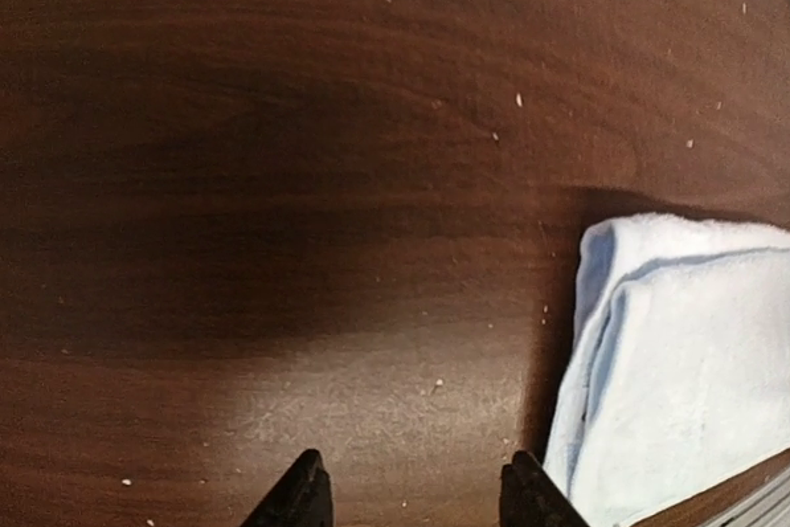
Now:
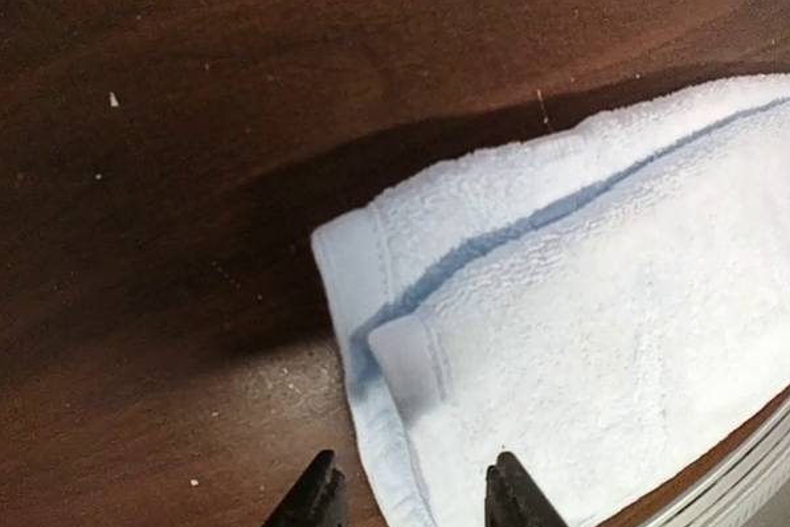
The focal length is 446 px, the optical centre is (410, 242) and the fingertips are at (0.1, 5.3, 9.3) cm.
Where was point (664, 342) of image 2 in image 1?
[713, 373]
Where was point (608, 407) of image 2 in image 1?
[677, 407]
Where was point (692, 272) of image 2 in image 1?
[733, 332]
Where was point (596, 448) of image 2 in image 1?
[663, 439]
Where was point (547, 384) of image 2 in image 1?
[659, 369]
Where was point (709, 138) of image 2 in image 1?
[755, 254]
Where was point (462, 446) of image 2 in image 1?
[617, 391]
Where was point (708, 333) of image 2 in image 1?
[733, 381]
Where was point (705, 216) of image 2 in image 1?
[745, 299]
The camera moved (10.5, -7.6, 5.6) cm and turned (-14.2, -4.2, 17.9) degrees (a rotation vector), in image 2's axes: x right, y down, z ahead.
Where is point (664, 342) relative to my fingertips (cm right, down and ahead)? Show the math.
Same point in image 1: (713, 373)
Lens distortion: large, but it mostly cancels out here
Corrected for the turn = (713, 373) rotated by (14.2, 4.2, -17.9) degrees = (768, 157)
Disparity in y = 157 - 342 = -185 px
Pixels from centre = 157 - 242 = -85 px
Depth = (focal length × move down - pixels from centre × move ahead) / disparity = (446 × (-7.6) - (-85) × 5.6) / (-185) = (-3389.6 - (-476)) / (-185) = -2913.6 / (-185) = 15.7 cm
Right of the camera ≈ 10.3 cm
Down from the camera ≈ 4.0 cm
From the fingertips = (right, down, depth) - fingertips = (10.3, 4.0, 15.7) - (0.1, 5.3, 9.3) = (10.2, -1.3, 6.4) cm
Between the fingers? no
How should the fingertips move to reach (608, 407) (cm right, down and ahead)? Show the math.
Same point in image 1: (677, 407)
Lens distortion: large, but it mostly cancels out here
Corrected for the turn = (677, 407) rotated by (14.2, 4.2, -17.9) degrees = (734, 202)
Disparity in y = 202 - 407 = -205 px
Pixels from centre = 202 - 242 = -40 px
Depth = (focal length × move down - pixels from centre × move ahead) / disparity = (446 × (-7.6) - (-40) × 5.6) / (-205) = (-3389.6 - (-224)) / (-205) = -3165.6 / (-205) = 15.4 cm
Right of the camera ≈ 7.7 cm
Down from the camera ≈ 6.5 cm
From the fingertips = (right, down, depth) - fingertips = (7.7, 6.5, 15.4) - (0.1, 5.3, 9.3) = (7.6, 1.2, 6.1) cm
Between the fingers? no
